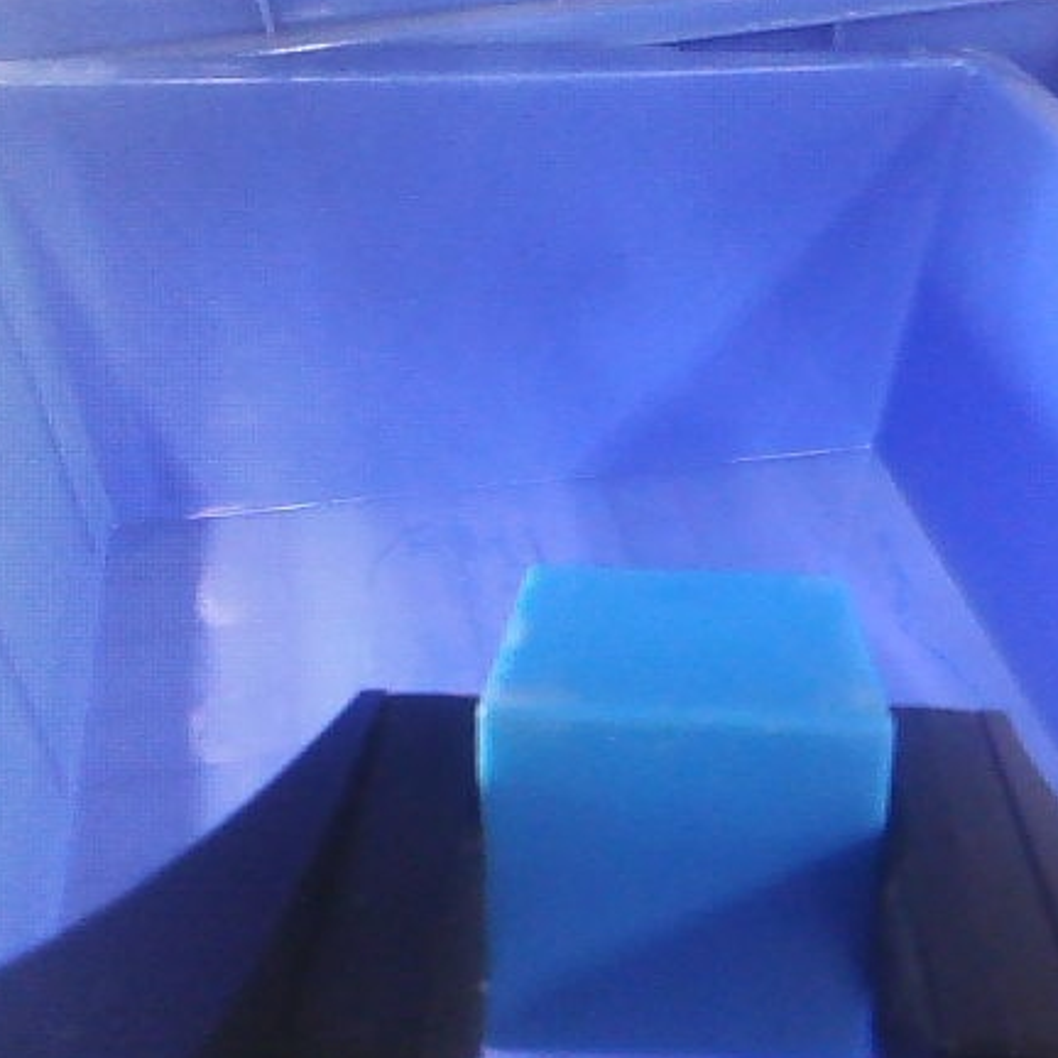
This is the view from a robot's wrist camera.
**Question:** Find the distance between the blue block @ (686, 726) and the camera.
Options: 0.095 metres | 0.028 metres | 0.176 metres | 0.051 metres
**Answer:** 0.095 metres

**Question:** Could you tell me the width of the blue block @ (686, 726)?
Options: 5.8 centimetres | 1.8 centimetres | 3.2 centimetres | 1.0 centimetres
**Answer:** 3.2 centimetres

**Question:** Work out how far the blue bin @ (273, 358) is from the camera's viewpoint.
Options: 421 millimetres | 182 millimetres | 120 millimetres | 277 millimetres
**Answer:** 421 millimetres

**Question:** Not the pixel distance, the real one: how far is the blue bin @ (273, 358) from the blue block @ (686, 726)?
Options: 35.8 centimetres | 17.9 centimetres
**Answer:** 35.8 centimetres

